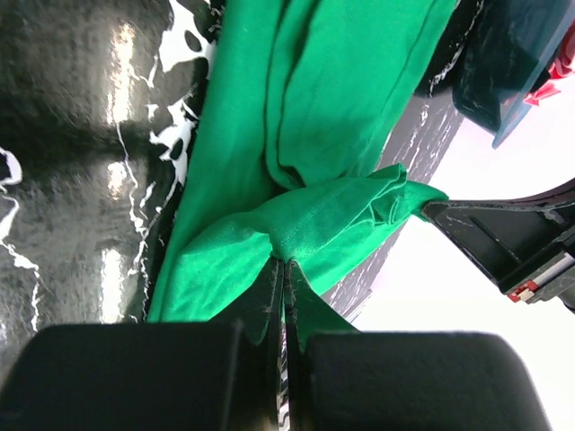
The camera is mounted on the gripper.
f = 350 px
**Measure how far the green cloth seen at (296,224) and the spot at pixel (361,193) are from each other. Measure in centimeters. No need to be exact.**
5

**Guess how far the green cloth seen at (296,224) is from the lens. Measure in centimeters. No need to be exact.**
16

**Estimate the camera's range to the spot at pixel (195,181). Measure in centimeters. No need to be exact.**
16

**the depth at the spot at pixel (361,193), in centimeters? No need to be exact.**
20

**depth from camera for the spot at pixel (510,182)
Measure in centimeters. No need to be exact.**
66

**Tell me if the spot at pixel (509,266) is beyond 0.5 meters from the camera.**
no

